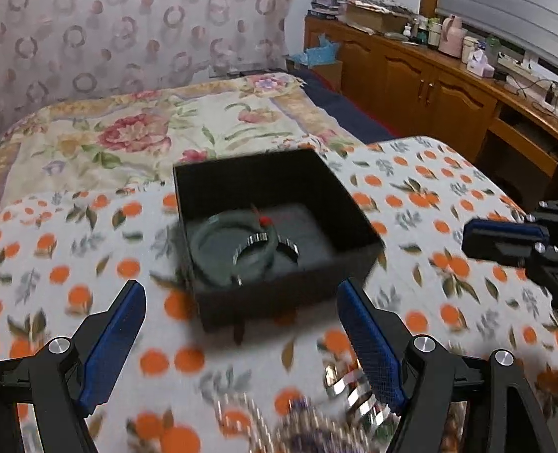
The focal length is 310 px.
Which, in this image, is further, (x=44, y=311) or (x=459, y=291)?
(x=459, y=291)

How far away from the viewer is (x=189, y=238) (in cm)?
26.1

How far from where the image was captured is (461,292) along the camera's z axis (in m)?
0.246

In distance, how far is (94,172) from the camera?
29.57 inches

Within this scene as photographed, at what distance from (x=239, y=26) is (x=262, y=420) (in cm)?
215.7

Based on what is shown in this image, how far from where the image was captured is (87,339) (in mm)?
72

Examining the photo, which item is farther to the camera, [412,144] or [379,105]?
[379,105]

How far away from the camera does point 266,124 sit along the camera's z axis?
3.341 ft

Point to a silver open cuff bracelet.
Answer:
(268,245)

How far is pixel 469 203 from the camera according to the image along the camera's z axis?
13.47 inches

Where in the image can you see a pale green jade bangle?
(228,251)

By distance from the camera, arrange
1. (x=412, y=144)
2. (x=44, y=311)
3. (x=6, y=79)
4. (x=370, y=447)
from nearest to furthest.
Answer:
(x=370, y=447), (x=44, y=311), (x=412, y=144), (x=6, y=79)

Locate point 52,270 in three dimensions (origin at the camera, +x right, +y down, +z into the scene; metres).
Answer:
(-0.197, 0.044, 0.215)

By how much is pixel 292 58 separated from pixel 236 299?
6.752 ft

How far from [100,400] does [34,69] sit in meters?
2.102

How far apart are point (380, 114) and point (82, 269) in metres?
1.778

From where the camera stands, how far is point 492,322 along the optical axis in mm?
222

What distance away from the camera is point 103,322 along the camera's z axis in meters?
0.081

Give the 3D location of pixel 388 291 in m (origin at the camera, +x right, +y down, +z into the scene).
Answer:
(0.093, 0.055, 0.243)
